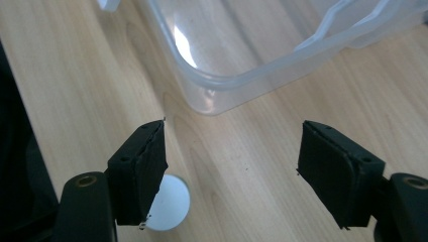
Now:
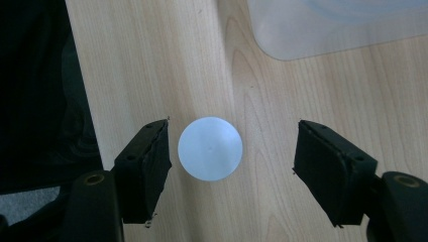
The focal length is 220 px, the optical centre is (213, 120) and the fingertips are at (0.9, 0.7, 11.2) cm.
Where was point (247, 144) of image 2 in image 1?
[203, 190]
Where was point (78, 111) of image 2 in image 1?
[45, 199]
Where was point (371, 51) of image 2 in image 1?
[278, 93]
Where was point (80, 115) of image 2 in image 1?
[47, 202]
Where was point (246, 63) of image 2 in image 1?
[185, 124]
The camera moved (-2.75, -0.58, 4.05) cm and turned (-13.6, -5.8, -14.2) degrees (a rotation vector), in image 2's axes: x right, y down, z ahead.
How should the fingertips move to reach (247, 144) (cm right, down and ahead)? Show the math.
Same point in image 1: (203, 190)
Lens distortion: small
With the camera's turn undone = (203, 190) rotated by (13.6, 5.8, 14.2) degrees = (215, 134)
Disparity in x = 215 − 247 = -32 px
Pixels from centre = 215 − 213 = 2 px
Depth = (focal length × move right − pixels from centre × move ahead) / disparity = (220 × (-2.75) − 2 × 4.05) / (-32) = (-605 − 8.1) / (-32) = -613.1 / (-32) = 19.2 cm
Right of the camera = (x − centre x) × depth / focal length = (247 − 213) × 19.2 / 220 = 3.0 cm
Down from the camera = (y − centre y) × depth / focal length = (144 − 120) × 19.2 / 220 = 2.1 cm
From the fingertips = (right, down, depth) − fingertips = (3.0, 2.1, 19.2) − (0.9, 0.7, 11.2) = (2.1, 1.4, 8.0) cm
If I closed now, would that point be between the fingertips? no
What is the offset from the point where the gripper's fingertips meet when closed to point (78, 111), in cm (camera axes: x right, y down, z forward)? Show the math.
Same point in image 1: (45, 199)
Lens distortion: small
With the camera's turn undone = (45, 199) rotated by (13.6, 5.8, 14.2) degrees = (76, 105)
Disparity in y = 105 − 111 = -6 px, too small to triangulate
Estimated depth ≈ 27.9 cm
Right of the camera ≈ -17.3 cm
Down from the camera ≈ -1.2 cm
From the fingertips = (right, down, depth) − fingertips = (-17.3, -1.2, 27.9) − (0.9, 0.7, 11.2) = (-18.2, -1.9, 16.7) cm
If I closed now, would that point be between the fingertips? no
